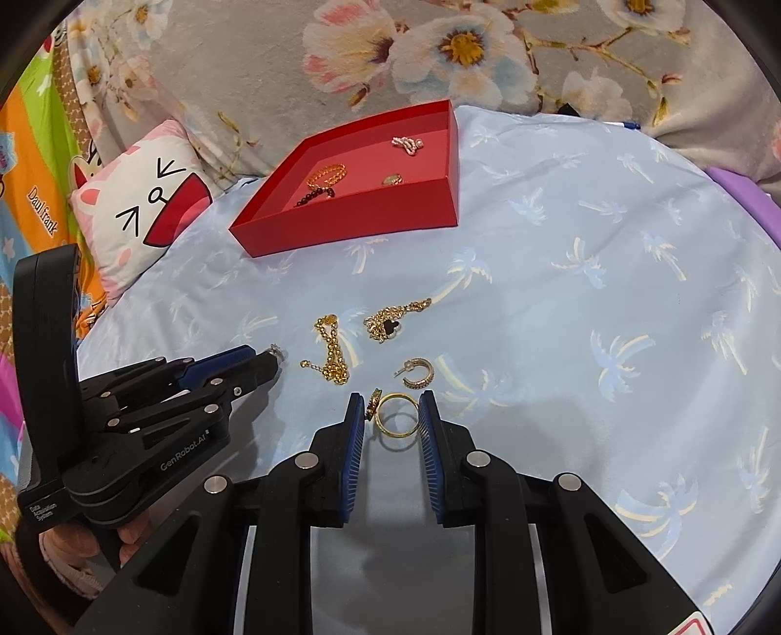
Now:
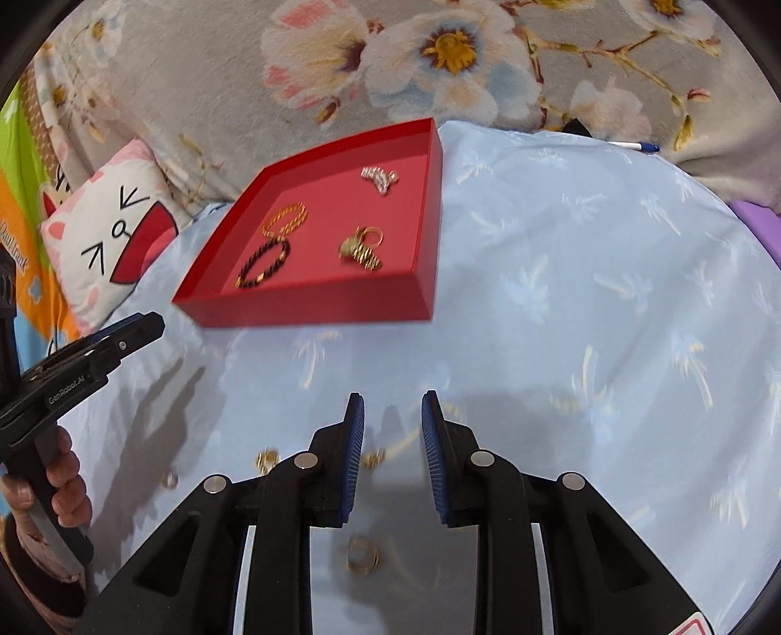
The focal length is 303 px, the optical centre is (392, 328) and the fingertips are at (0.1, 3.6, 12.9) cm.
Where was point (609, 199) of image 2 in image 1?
[590, 155]
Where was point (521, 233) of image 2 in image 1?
[521, 176]
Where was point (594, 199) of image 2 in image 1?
[578, 155]
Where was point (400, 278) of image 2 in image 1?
[435, 183]
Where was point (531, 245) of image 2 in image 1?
[529, 183]
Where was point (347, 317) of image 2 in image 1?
[389, 228]
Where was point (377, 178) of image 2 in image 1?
[406, 143]
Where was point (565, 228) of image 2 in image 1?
[555, 172]
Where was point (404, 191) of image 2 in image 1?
[428, 153]
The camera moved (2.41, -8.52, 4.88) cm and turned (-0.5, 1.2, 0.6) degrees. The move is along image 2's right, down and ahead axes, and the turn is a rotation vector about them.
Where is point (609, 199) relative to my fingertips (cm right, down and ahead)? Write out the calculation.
Match in image 1: (590, 155)
Lens distortion: too large to triangulate
Depth ≈ 20.3 cm
Right of the camera ≈ 19.6 cm
Down from the camera ≈ -11.7 cm
From the fingertips = (right, down, depth) − fingertips = (19.6, -11.7, 20.3) − (0.1, 3.6, 12.9) = (19.5, -15.3, 7.4) cm
Between the fingers? no
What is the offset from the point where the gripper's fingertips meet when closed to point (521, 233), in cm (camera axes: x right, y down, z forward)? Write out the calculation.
Match in image 1: (521, 176)
Lens distortion: too large to triangulate
Depth ≈ 22.0 cm
Right of the camera ≈ 10.4 cm
Down from the camera ≈ -7.7 cm
From the fingertips = (right, down, depth) − fingertips = (10.4, -7.7, 22.0) − (0.1, 3.6, 12.9) = (10.3, -11.3, 9.1) cm
Between the fingers? no
